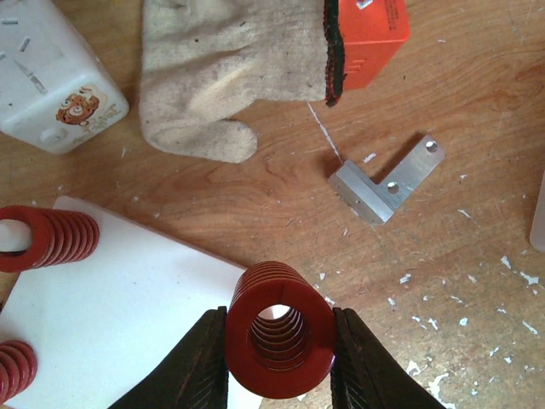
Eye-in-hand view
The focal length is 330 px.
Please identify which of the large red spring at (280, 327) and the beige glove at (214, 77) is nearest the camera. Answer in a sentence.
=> In the depth comparison of the large red spring at (280, 327) and the beige glove at (214, 77), the closer one is the large red spring.
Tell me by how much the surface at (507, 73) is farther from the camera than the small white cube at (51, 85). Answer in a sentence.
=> Along the optical axis, the surface at (507, 73) is offset behind the small white cube at (51, 85) by 80 mm.
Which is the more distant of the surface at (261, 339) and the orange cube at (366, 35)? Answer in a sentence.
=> Of the surface at (261, 339) and the orange cube at (366, 35), the one farther from the camera is the orange cube at (366, 35).
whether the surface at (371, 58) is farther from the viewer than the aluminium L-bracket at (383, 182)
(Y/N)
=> N
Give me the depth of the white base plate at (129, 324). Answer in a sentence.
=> From where the picture was taken, the white base plate at (129, 324) is about 195 mm away.
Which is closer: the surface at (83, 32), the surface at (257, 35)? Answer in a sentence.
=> Of the surface at (83, 32) and the surface at (257, 35), the shallower in depth is the surface at (257, 35).
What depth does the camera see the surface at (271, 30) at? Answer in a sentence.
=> The distance between the lens and the surface at (271, 30) is 171 mm.
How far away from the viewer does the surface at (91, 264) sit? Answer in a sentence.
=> The distance between the lens and the surface at (91, 264) is 196 mm.
